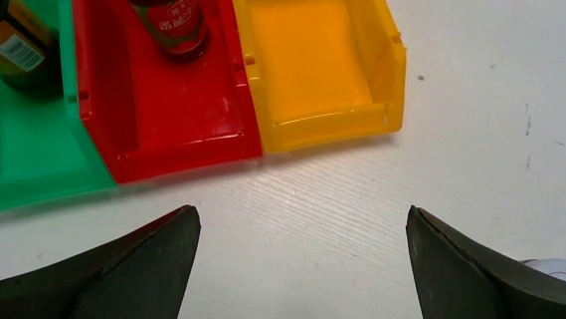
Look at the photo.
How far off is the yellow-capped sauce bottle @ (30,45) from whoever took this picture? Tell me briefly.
11.9 inches.
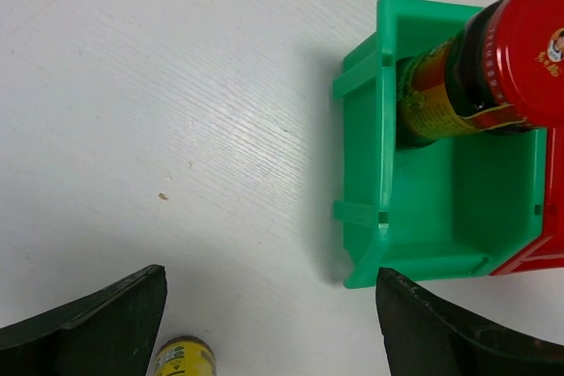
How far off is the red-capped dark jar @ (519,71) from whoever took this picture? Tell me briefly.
6.5 inches.
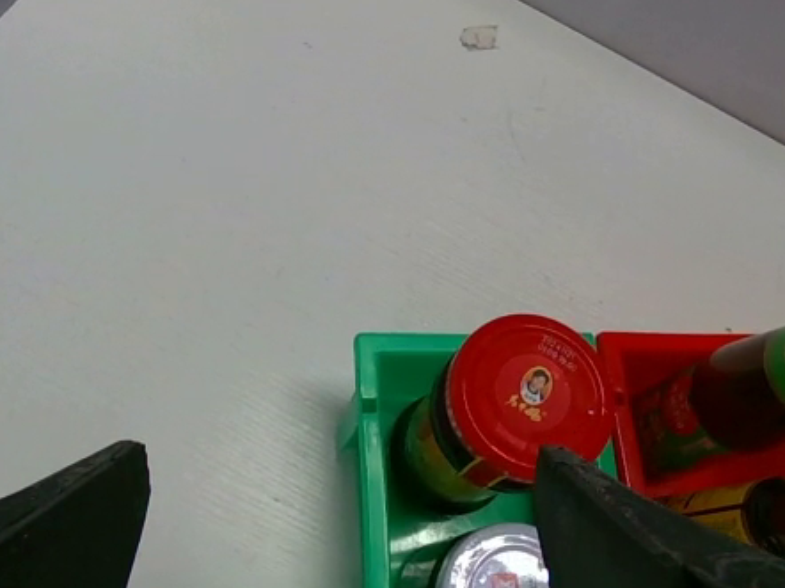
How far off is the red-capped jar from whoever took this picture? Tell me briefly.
10.3 inches.
